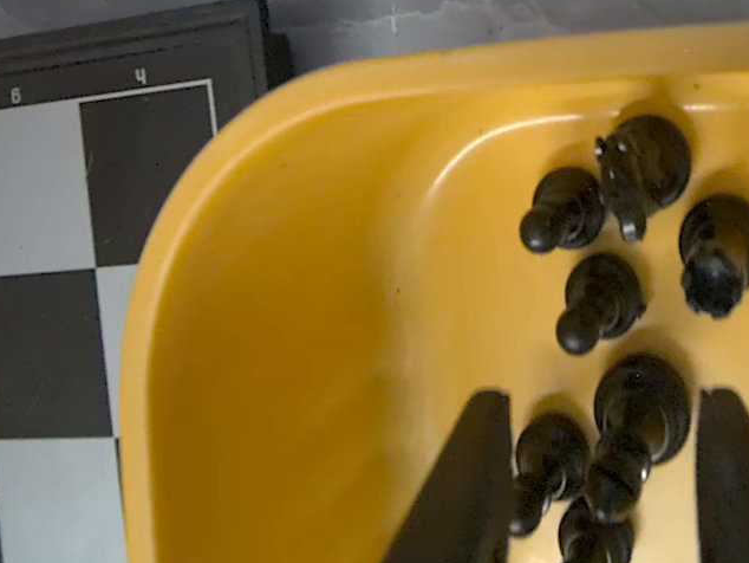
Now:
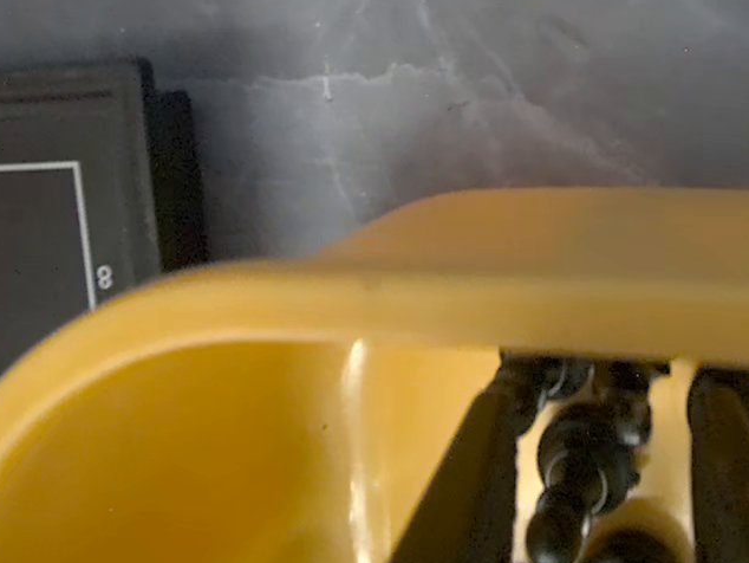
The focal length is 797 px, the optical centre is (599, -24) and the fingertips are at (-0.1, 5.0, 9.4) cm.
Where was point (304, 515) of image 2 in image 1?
[382, 356]
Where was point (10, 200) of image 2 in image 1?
[157, 114]
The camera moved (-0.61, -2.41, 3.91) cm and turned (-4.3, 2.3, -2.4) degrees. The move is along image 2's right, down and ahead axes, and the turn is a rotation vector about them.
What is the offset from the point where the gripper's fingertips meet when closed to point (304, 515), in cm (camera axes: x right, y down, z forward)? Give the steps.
In image 1: (382, 356)
Lens distortion: small
Corrected for the turn = (382, 356) rotated by (4.3, -2.3, 2.4) degrees = (340, 279)
Disparity in y = 279 − 515 = -236 px
Pixels from centre = 279 − (-24) = 303 px
Depth = (focal length × move down − pixels from centre × move ahead) ÷ disparity = (797 × (-2.41) − 303 × 3.91) ÷ (-236) = (-1920.77 − 1184.73) ÷ (-236) = -3105.5 ÷ (-236) = 13.2 cm
Right of the camera ≈ -4.9 cm
Down from the camera ≈ 8.4 cm
From the fingertips = (right, down, depth) − fingertips = (-4.9, 8.4, 13.2) − (-0.1, 5.0, 9.4) = (-4.8, 3.4, 3.8) cm
Would the fingertips close on that exact spot? no
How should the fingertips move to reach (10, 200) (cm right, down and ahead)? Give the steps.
In image 1: (157, 114)
Lens distortion: small
Corrected for the turn = (157, 114) rotated by (4.3, -2.3, 2.4) degrees = (114, 36)
Disparity in y = 36 − 200 = -164 px
Pixels from centre = 36 − (-24) = 60 px
Depth = (focal length × move down − pixels from centre × move ahead) ÷ disparity = (797 × (-2.41) − 60 × 3.91) ÷ (-164) = (-1920.77 − 234.6) ÷ (-164) = -2155.37 ÷ (-164) = 13.1 cm
Right of the camera ≈ -9.7 cm
Down from the camera ≈ 3.5 cm
From the fingertips = (right, down, depth) − fingertips = (-9.7, 3.5, 13.1) − (-0.1, 5.0, 9.4) = (-9.6, -1.5, 3.7) cm
Would the fingertips close on that exact spot? no
